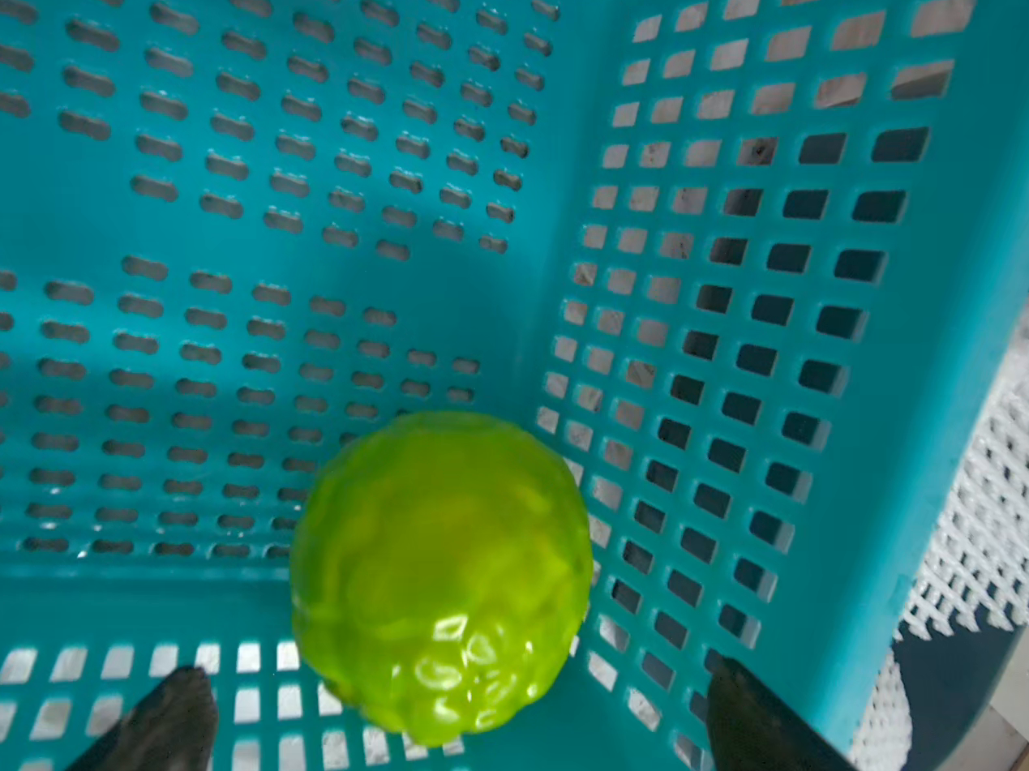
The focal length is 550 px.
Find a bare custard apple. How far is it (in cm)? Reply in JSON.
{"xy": [438, 576], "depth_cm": 10.8}
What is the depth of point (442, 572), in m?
0.108
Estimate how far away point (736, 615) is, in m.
0.121
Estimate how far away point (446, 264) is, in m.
0.162
